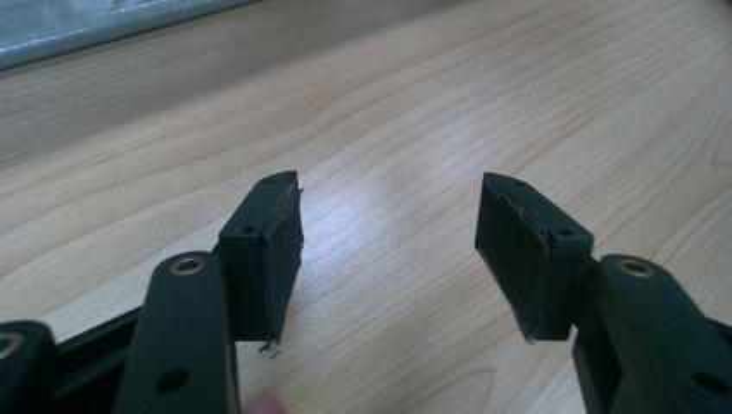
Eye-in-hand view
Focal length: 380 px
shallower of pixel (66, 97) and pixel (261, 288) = pixel (261, 288)
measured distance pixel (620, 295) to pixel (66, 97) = 19.2 cm
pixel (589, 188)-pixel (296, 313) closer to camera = pixel (296, 313)
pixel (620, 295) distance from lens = 6.5 cm
